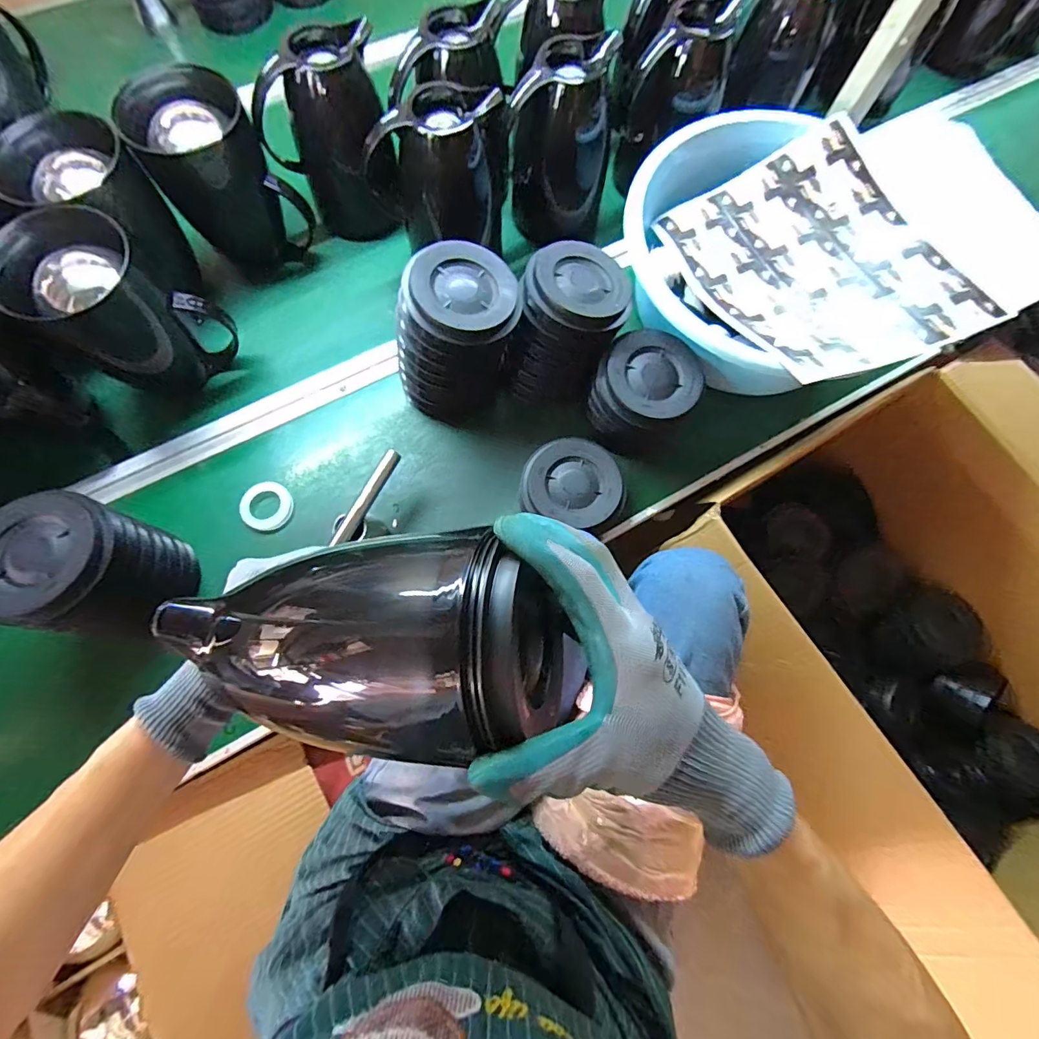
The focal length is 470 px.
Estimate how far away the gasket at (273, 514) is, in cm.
57.1
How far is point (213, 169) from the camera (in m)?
0.53
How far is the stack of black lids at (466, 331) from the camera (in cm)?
55.5
